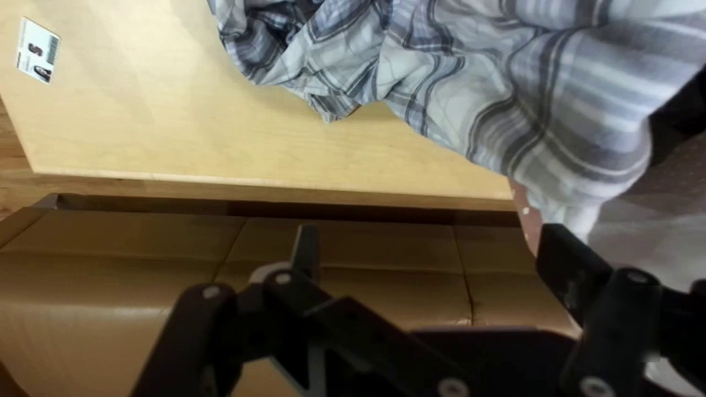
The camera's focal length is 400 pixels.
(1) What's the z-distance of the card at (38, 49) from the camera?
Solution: Its depth is about 61.0cm.
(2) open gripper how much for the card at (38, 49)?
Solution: Maybe 5.9cm.
